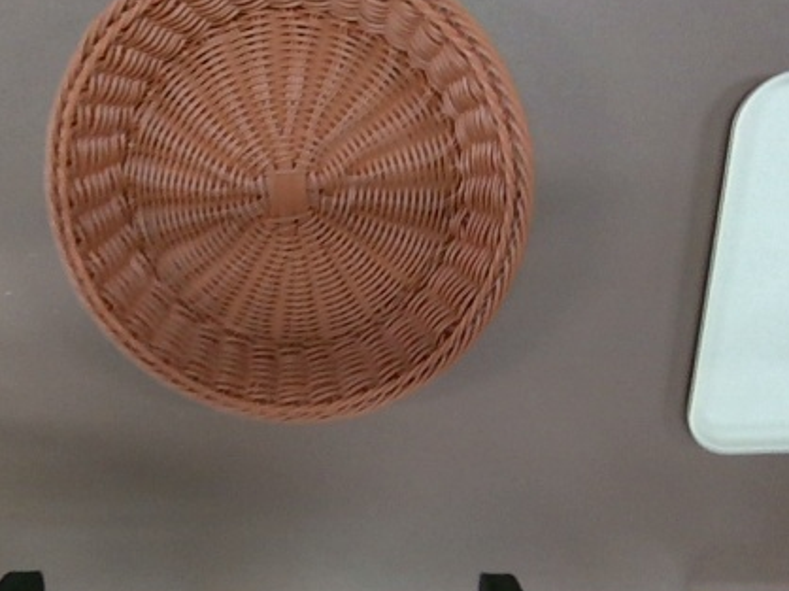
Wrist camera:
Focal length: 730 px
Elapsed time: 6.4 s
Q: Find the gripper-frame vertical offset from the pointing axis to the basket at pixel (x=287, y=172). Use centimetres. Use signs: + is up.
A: +11.3
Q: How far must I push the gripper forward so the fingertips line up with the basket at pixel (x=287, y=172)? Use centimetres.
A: 33.0
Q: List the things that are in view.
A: There is a round woven basket, a pale tray-like object with rounded corners, and two dark gripper tips.
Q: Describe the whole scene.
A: A round, reddish-brown woven basket sits empty toward the upper left of a plain gray surface. At the right edge, part of a pale, flat object with rounded corners can be seen. Two small dark tips, likely the gripper's fingers, show at the bottom edge.
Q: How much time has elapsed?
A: The elapsed time is 6.4 s.
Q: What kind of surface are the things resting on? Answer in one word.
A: Table
